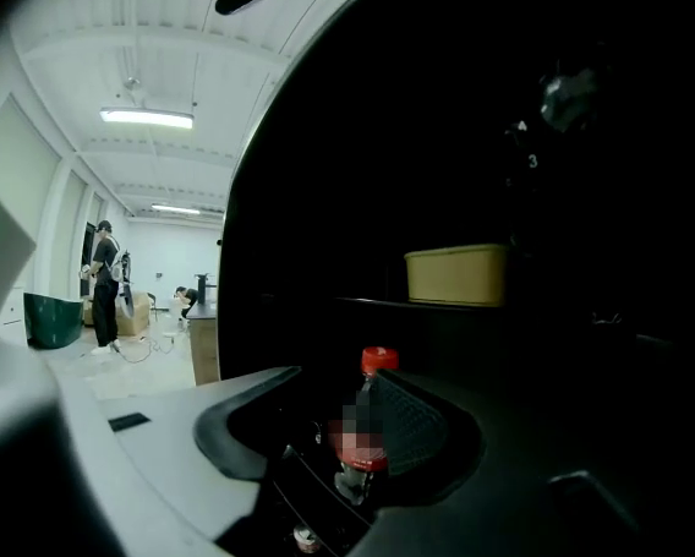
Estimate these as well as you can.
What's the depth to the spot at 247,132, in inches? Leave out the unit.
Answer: 79.0
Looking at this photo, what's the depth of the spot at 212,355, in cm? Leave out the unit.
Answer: 68.1
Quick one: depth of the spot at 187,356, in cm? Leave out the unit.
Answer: 176.7
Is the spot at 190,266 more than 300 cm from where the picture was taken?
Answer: yes
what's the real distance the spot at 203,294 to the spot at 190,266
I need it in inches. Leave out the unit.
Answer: 209.1
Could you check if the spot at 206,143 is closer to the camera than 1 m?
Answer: no
